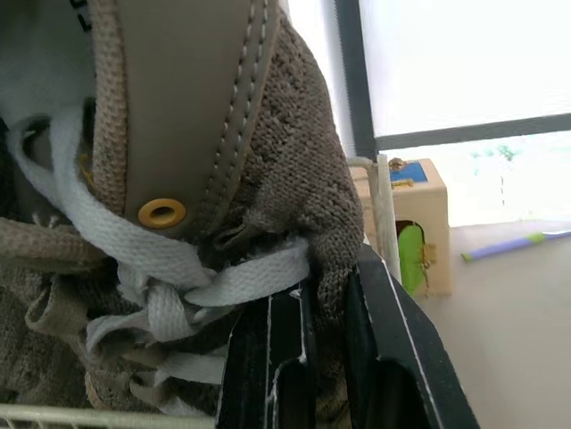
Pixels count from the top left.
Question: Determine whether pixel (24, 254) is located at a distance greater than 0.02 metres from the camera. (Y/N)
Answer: Y

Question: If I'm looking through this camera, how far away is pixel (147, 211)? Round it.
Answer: I'd estimate 0.06 metres.

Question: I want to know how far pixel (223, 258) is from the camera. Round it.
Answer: 0.07 metres from the camera.

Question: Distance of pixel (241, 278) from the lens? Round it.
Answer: Depth: 0.07 metres.

